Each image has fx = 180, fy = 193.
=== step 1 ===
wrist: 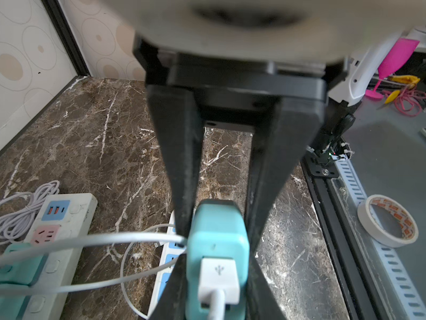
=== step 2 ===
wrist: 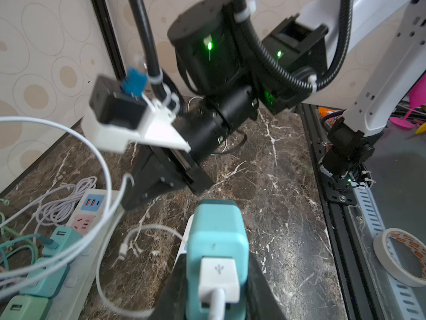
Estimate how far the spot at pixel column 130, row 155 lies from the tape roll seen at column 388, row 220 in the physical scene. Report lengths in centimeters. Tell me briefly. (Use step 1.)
approx 57.6 cm

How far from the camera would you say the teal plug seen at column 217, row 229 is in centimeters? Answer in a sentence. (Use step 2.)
It's roughly 7.2 cm from the lens.

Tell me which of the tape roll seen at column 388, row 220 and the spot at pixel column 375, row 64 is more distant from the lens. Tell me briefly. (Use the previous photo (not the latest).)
the tape roll seen at column 388, row 220

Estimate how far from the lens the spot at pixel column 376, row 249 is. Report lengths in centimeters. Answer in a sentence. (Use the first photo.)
It's 32.8 cm away.

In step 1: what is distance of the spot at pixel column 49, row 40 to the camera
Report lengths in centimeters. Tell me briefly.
Maybe 55.6 cm.

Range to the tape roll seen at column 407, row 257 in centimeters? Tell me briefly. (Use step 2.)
Close to 34.3 cm.

